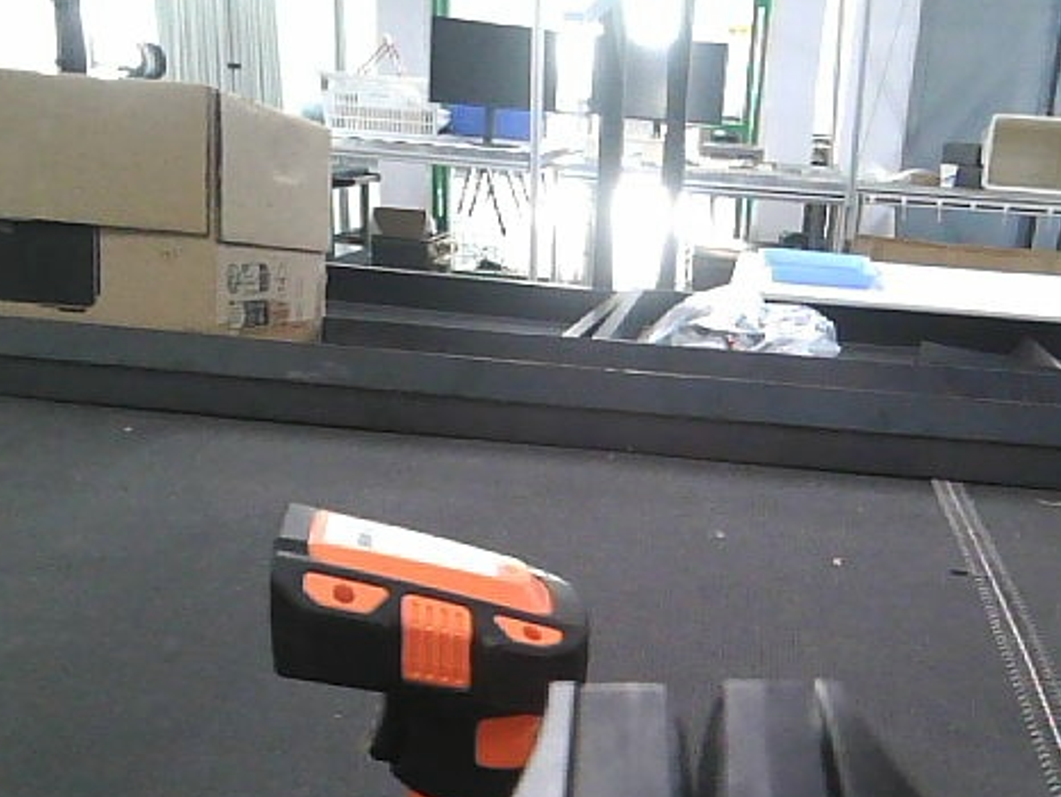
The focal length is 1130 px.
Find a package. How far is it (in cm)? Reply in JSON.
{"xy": [149, 203], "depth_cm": 103.3}
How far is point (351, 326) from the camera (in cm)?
133.9
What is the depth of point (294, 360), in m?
1.038
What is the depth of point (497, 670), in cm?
35.0
